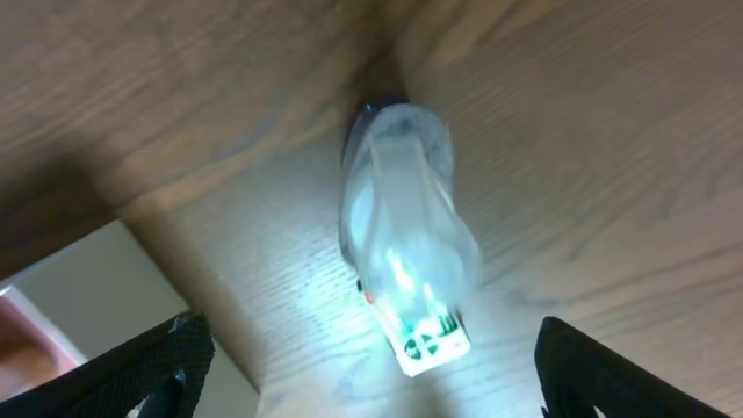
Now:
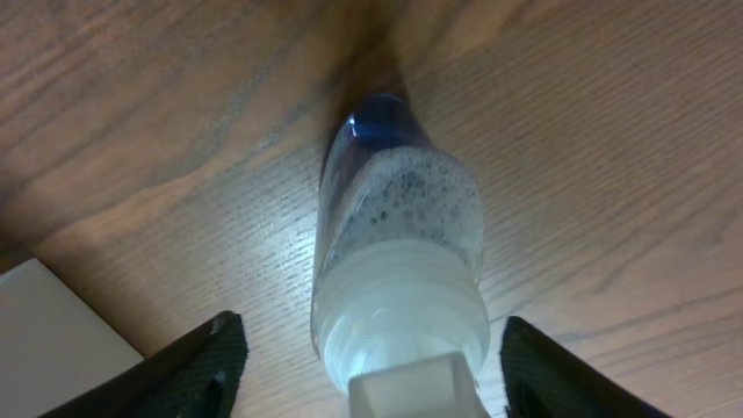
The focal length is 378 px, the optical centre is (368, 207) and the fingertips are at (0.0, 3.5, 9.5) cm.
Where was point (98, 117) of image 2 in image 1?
[180, 107]
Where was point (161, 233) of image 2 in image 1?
[216, 202]
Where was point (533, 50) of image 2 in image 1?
[501, 60]
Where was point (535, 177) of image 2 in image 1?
[510, 159]
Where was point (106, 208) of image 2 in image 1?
[176, 179]
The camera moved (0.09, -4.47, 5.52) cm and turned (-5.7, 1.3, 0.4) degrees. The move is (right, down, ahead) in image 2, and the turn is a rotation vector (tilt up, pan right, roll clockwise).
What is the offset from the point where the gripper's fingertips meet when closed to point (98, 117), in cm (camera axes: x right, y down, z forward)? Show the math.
Same point in image 1: (180, 107)
Lens distortion: small
With the camera's turn undone = (180, 107) rotated by (5.7, -1.3, -0.4) degrees = (162, 65)
Shift in x = 162 - 98 = 64 px
Pixels from centre = 162 - 368 = -206 px
Depth = (focal length * move right - pixels from centre * move ahead) / shift = (378 * 0.09 - (-206) * 5.52) / 64 = (34.02 - (-1137.12)) / 64 = 1171.14 / 64 = 18.3 cm
Right of the camera = (x - centre x) * depth / focal length = (98 - 368) * 18.3 / 378 = -13.1 cm
Down from the camera = (y - centre y) * depth / focal length = (117 - 207) * 18.3 / 378 = -4.4 cm
From the fingertips = (right, down, depth) - fingertips = (-13.1, -4.4, 18.3) - (0.0, 3.5, 9.5) = (-13.1, -7.9, 8.8) cm
Would closing now pinch that exact spot? no
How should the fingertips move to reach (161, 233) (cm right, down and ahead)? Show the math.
Same point in image 1: (216, 202)
Lens distortion: small
With the camera's turn undone = (216, 202) rotated by (5.7, -1.3, -0.4) degrees = (205, 165)
Shift in y = 165 - 233 = -68 px
Pixels from centre = 165 - 207 = -42 px
Depth = (focal length * move down - pixels from centre * move ahead) / shift = (378 * (-4.47) - (-42) * 5.52) / (-68) = (-1689.66 - (-231.84)) / (-68) = -1457.82 / (-68) = 21.4 cm
Right of the camera = (x - centre x) * depth / focal length = (161 - 368) * 21.4 / 378 = -11.7 cm
Down from the camera = (y - centre y) * depth / focal length = (233 - 207) * 21.4 / 378 = 1.5 cm
From the fingertips = (right, down, depth) - fingertips = (-11.7, 1.5, 21.4) - (0.0, 3.5, 9.5) = (-11.7, -2.0, 11.9) cm
Would closing now pinch that exact spot? no
